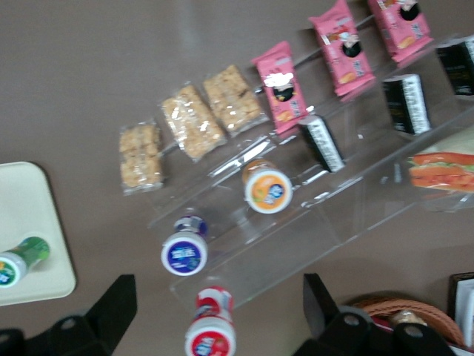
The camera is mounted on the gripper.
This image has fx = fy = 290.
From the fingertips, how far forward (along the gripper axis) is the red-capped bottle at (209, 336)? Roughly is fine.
14 cm
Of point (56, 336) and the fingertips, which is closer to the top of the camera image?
the fingertips
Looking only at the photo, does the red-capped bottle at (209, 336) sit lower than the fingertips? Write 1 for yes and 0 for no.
1
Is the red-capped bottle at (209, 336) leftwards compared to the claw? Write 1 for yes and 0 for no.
1
